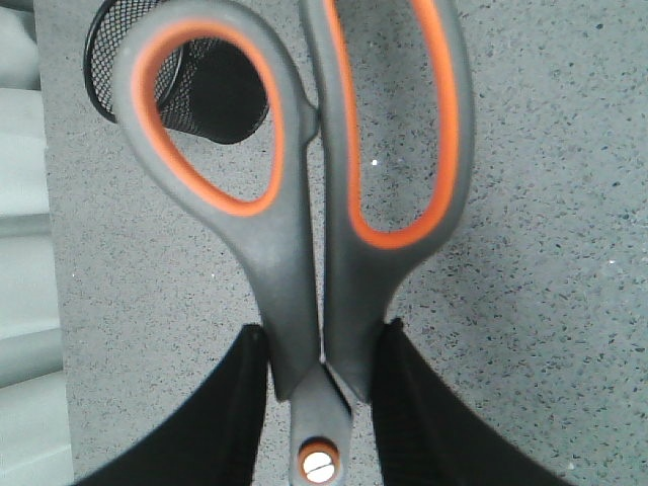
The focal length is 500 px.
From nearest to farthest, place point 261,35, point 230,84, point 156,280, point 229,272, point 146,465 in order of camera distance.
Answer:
point 146,465
point 261,35
point 230,84
point 229,272
point 156,280

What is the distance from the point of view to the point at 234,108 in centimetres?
35.4

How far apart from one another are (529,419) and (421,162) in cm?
16.0

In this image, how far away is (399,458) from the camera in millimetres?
88

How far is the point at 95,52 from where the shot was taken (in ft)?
1.083

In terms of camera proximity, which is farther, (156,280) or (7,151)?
(7,151)

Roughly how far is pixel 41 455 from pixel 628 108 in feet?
1.683

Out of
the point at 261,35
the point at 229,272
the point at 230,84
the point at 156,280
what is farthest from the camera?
the point at 156,280

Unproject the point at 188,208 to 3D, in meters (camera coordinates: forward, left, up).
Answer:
(0.108, 0.029, 0.003)

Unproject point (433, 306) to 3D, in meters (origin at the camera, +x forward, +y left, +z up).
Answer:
(0.308, -0.067, -0.051)

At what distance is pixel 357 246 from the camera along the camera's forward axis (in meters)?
0.108

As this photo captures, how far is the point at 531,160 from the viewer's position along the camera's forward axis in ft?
0.932

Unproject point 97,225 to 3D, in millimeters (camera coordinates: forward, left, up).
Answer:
(459, 207, -2)

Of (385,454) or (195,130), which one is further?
(195,130)

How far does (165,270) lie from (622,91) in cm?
34.5

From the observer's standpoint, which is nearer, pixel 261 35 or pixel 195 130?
pixel 261 35

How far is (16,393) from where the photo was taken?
0.440m

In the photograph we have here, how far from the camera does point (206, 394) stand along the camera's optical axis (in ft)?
0.269

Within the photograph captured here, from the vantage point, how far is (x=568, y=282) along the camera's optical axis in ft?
0.896

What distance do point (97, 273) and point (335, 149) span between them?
0.413m

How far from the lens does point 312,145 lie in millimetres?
352

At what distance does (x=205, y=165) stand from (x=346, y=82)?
314 millimetres

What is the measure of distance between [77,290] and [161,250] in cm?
11.2
